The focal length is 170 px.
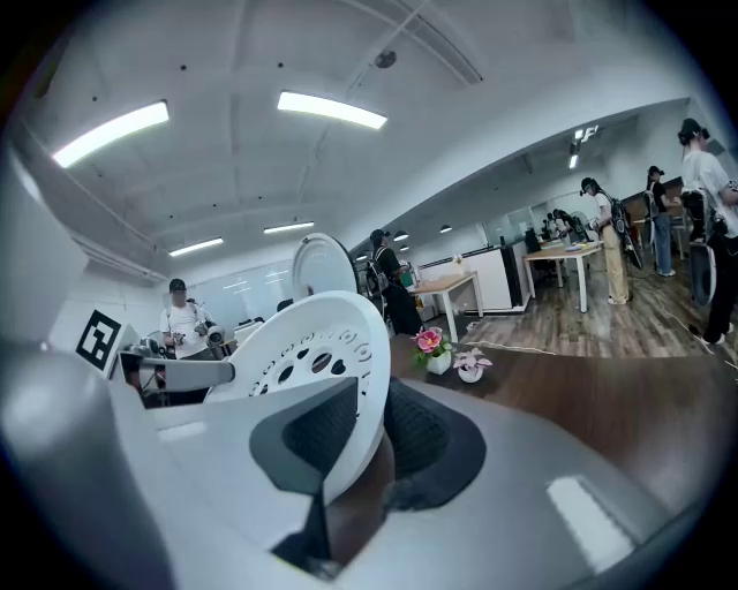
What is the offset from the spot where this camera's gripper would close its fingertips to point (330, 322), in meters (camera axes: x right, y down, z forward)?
(-0.036, -0.023, 0.068)

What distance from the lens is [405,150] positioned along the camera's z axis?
2591mm

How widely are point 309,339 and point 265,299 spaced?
5.155 m

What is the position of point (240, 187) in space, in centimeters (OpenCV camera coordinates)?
(-272.3, -219.9, 276.6)

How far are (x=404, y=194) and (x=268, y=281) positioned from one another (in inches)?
164.05

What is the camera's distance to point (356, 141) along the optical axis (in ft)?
8.553

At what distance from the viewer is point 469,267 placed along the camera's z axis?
248.4 centimetres

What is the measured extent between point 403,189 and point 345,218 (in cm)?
218.1

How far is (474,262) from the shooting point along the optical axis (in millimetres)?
2403

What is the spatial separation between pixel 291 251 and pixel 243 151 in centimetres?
311.9

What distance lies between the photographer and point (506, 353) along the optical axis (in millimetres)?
426

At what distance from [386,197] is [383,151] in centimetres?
93.9

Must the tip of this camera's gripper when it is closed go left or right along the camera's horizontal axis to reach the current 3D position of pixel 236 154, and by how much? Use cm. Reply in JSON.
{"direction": "left", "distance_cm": 223.9}

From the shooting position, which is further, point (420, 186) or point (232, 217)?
point (232, 217)

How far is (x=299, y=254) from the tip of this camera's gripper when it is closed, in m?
0.388

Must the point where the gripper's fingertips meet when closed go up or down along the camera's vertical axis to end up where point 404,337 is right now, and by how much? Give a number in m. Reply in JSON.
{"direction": "down", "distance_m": 0.171}

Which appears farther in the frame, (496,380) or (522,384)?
(496,380)

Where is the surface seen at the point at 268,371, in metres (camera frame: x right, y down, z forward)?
(-0.115, 0.087, 0.166)

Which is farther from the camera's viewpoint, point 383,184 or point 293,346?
point 383,184

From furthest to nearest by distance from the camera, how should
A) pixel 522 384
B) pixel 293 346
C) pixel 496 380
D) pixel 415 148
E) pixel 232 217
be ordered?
pixel 232 217
pixel 415 148
pixel 496 380
pixel 522 384
pixel 293 346

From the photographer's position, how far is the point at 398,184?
304.8 centimetres

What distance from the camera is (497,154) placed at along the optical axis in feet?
5.354

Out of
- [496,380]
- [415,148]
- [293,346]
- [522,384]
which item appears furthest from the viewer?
[415,148]

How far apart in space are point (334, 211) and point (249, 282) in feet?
10.704

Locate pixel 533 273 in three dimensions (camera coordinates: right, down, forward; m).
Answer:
(3.110, -0.380, 2.645)

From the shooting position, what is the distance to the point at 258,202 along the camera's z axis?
11.442 ft

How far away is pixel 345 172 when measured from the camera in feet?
11.459
